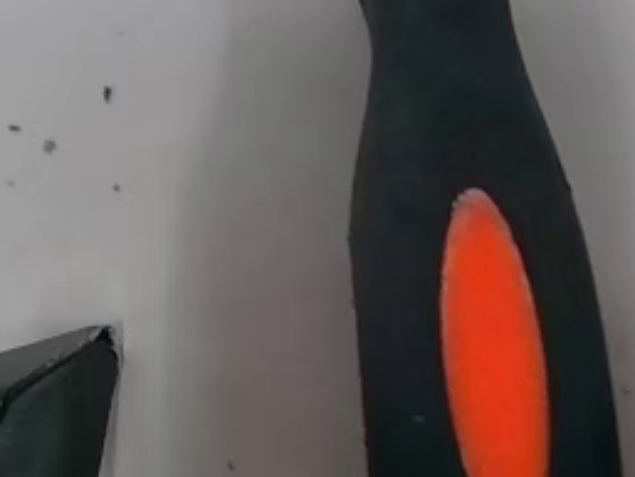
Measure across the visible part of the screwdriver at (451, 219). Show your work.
Real span ≈ 2.1 cm
Edges: (350, 228), (575, 210)
Span in pixels = √((575 - 350)² + (228 - 210)²) = 226 px
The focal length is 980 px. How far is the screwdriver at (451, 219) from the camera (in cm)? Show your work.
Distance = focal length · real span / span in pixels = 980 · 2.1 / 226 = 9.1 cm
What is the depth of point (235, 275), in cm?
10.7
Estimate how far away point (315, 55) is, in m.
0.114
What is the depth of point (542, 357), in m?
0.087
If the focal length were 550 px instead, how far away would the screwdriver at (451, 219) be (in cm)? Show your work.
Distance = focal length · real span / span in pixels = 550 · 2.1 / 226 = 5.1 cm
